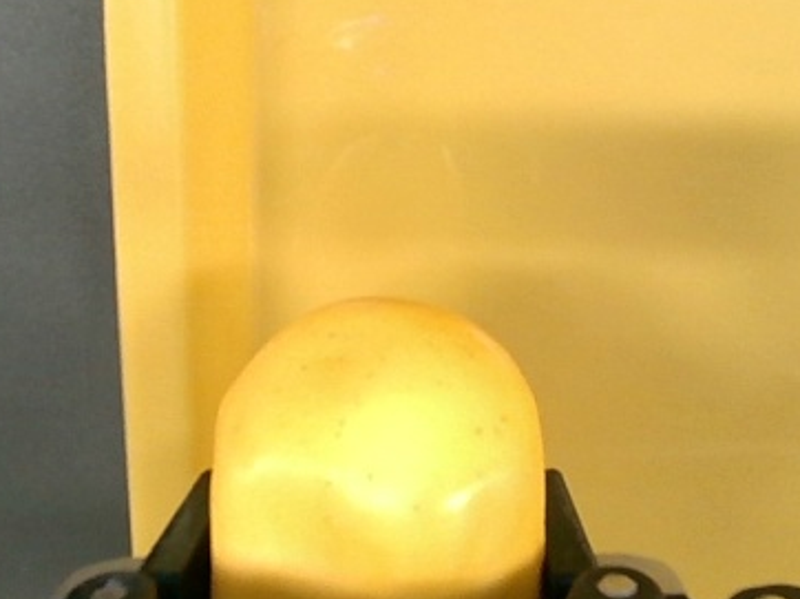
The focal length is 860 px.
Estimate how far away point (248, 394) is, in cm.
13.7
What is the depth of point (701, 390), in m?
0.22
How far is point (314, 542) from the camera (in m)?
0.12
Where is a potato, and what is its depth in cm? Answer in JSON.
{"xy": [372, 452], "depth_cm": 12.6}
